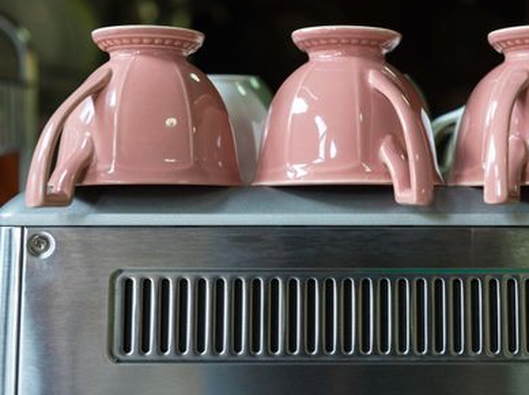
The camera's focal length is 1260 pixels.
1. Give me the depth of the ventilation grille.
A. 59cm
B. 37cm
A
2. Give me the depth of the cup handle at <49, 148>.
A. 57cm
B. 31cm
A
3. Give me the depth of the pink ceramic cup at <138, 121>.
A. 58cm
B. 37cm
A
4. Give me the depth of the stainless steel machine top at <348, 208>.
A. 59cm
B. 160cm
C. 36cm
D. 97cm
A
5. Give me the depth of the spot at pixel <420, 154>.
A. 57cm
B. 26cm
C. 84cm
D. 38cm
A
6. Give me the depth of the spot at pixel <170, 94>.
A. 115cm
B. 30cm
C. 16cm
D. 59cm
D
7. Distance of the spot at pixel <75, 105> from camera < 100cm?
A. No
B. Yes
B
